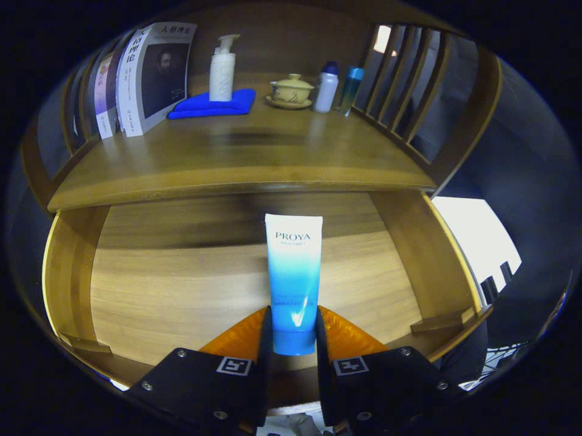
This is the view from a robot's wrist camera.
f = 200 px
Out of the folded blue cloth at <214, 104> and the teal bottle at <351, 89>, closest to the camera is the folded blue cloth.
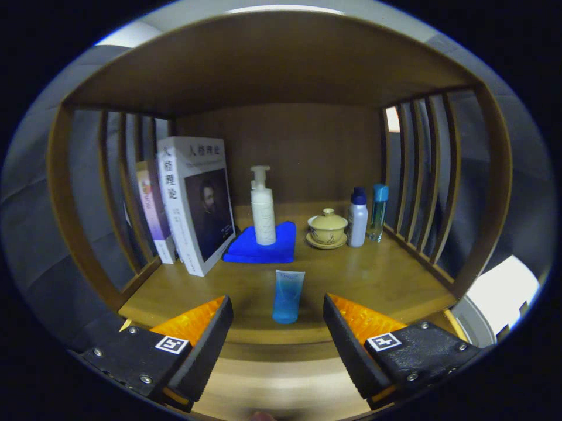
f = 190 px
Out of pixel <303, 344> and pixel <170, 304>, closest to the camera is pixel <303, 344>.
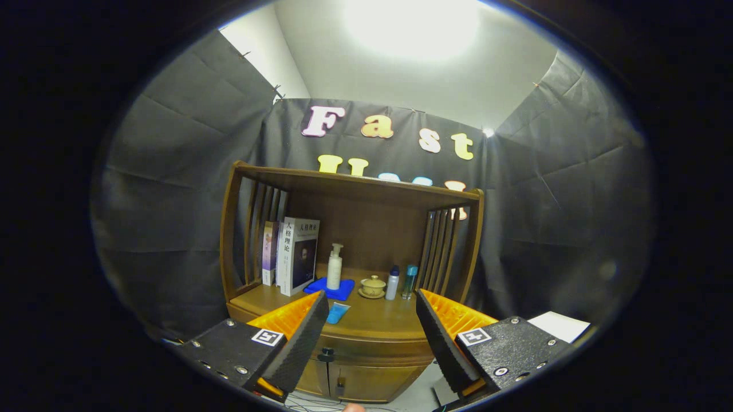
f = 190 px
Out of pixel <415, 177> and the pump bottle at <334, 266>, closest to the camera is the pump bottle at <334, 266>.
